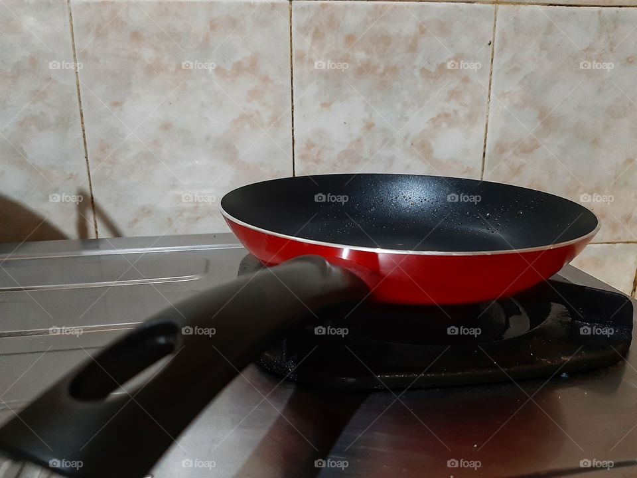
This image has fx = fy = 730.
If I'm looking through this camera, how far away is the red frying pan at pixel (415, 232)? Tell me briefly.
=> Close to 54.4 centimeters.
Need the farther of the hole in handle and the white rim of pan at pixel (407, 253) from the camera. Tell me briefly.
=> The white rim of pan, I'd say.
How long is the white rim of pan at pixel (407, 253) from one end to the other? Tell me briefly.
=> It's about 18.6 centimeters long.
